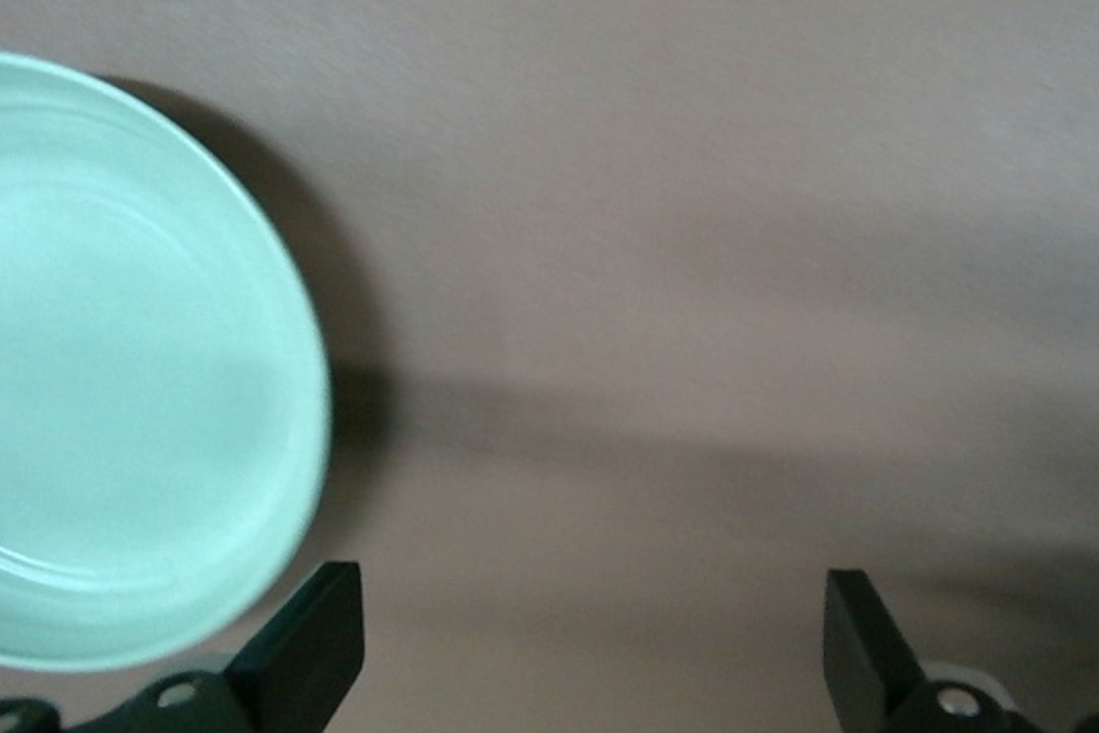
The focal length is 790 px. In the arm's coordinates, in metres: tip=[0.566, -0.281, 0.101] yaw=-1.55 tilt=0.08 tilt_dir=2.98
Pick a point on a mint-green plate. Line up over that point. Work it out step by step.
Mint-green plate: at (158, 367)
Going straight down, the gripper lands at: (618, 447)
Gap right in the image ≈ -0.153 m
Gap up in the image ≈ 0.031 m
Image right, in the arm's axes = (cos(yaw), sin(yaw)) = (cos(-1.55), sin(-1.55)) = (0.021, -1.000)
Image up, in the arm's axes = (-sin(yaw), cos(yaw)) = (1.000, 0.021)
Move = gap right * image right + gap up * image up = -0.153 * (0.021, -1.000) + 0.031 * (1.000, 0.021) = (0.028, 0.154) m
New position = tip + move = (0.566, -0.281) + (0.028, 0.154) = (0.594, -0.127) m
Distance to move = sqrt(0.028^2 + 0.154^2) = 0.157 m
Lined up before the move (within 0.02 m)? 0.157 >= 0.02, so no
